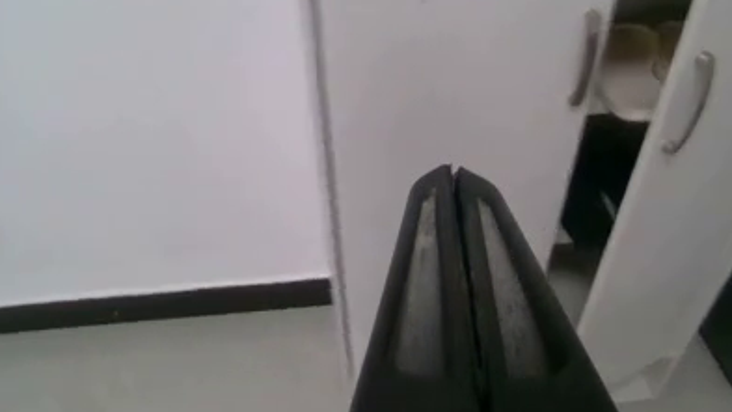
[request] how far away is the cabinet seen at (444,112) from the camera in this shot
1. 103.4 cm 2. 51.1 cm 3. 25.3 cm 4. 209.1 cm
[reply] 2. 51.1 cm
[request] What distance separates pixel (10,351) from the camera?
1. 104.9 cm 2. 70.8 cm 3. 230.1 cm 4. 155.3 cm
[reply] 1. 104.9 cm
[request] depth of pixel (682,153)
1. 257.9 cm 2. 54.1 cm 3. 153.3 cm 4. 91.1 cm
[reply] 2. 54.1 cm
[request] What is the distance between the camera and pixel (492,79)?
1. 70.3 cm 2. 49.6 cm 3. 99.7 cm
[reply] 2. 49.6 cm
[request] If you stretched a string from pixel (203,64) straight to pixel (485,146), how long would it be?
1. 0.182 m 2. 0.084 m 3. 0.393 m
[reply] 3. 0.393 m
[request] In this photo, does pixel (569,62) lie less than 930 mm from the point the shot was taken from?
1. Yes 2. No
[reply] 1. Yes
